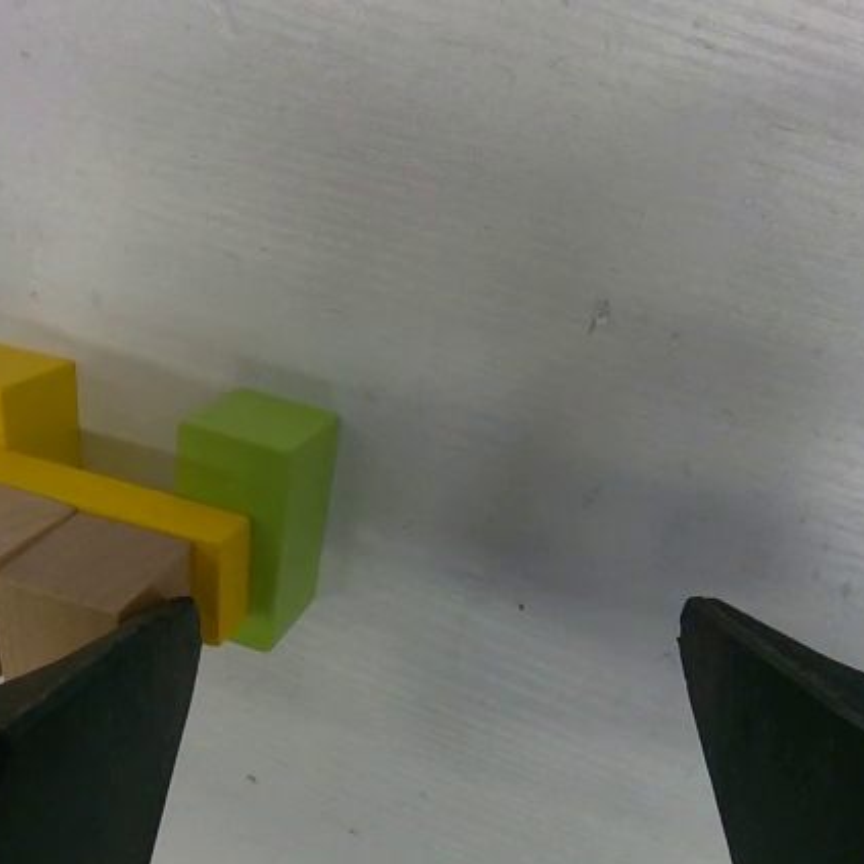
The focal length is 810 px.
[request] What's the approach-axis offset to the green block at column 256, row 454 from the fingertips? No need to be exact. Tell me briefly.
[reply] 25 millimetres from the fingertips.
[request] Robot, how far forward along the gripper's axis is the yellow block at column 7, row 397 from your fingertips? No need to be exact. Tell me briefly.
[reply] Roughly 41 millimetres.
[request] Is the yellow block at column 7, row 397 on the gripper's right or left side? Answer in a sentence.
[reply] I'd say left.
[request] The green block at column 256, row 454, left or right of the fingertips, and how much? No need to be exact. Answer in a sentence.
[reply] I'd say 36 millimetres left.
